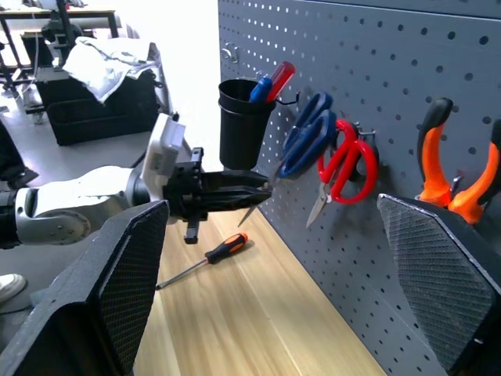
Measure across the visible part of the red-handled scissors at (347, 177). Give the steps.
Actual span ≈ 6.3 cm
Opposite edges: (318, 172), (376, 182)
Span in the image = √((376 - 318)² + (182 - 172)²) = 59 px
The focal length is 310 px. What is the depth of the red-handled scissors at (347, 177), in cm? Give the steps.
Distance = focal length × actual span / span in the image = 310 × 6.3 / 59 = 33.1 cm
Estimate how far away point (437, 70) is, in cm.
24.4
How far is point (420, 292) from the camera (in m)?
0.082
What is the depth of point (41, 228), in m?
0.334
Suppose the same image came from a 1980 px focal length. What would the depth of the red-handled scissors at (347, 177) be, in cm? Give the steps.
Distance = focal length × actual span / span in the image = 1980 × 6.3 / 59 = 211.4 cm
